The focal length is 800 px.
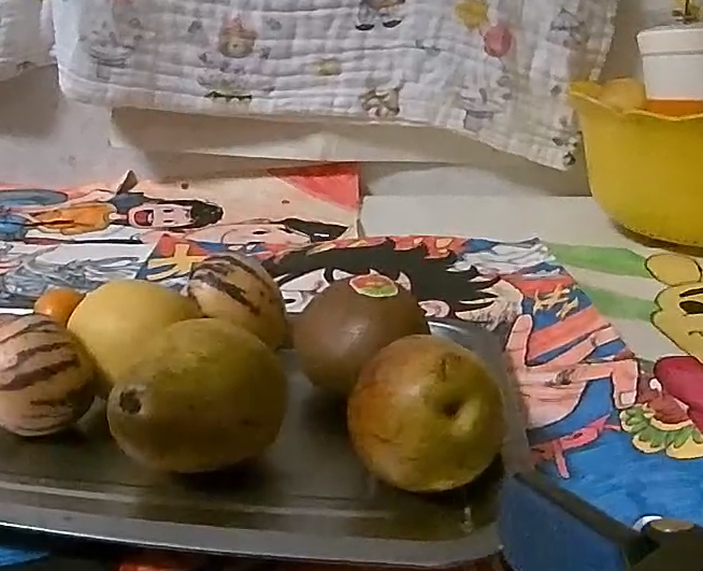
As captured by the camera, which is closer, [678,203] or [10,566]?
[10,566]

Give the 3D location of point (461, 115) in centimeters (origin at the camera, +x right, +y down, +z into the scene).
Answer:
(9.1, -13.6, 63.6)

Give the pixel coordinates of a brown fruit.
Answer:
(360, 337)

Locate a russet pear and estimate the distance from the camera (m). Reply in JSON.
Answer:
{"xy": [425, 415], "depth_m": 0.239}

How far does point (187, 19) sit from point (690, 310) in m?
0.43

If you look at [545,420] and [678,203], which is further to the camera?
[678,203]

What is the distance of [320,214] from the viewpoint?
0.64 metres

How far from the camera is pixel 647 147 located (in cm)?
49.7

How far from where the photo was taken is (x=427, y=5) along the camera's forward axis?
61.2 cm

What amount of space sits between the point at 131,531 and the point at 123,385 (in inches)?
1.93

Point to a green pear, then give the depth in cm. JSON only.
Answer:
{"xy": [199, 410], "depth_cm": 25.0}

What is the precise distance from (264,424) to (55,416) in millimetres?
86

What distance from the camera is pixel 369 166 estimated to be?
683 millimetres

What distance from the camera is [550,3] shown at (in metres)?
0.60

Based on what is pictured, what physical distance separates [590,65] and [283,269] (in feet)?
1.04

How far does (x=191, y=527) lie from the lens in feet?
0.75

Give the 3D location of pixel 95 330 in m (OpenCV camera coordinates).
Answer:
(-0.102, 0.018, 0.308)

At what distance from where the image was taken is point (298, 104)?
64.1 cm

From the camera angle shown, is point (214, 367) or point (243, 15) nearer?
point (214, 367)

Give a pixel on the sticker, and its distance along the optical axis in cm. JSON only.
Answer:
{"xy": [371, 286], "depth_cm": 33.3}

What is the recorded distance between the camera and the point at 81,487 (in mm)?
271
